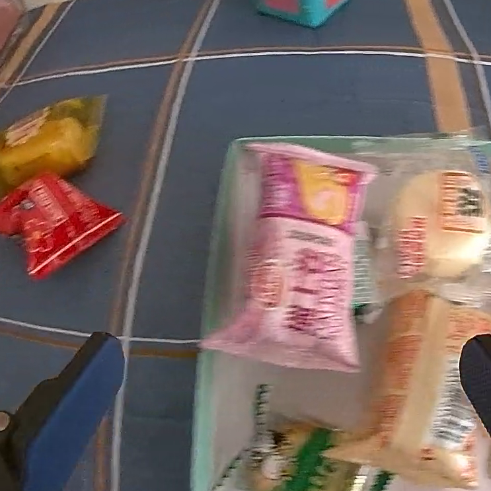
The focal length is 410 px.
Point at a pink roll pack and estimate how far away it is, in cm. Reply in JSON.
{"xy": [293, 318], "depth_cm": 15.5}
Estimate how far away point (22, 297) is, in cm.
22.7
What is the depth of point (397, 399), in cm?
14.7
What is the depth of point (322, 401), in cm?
19.0
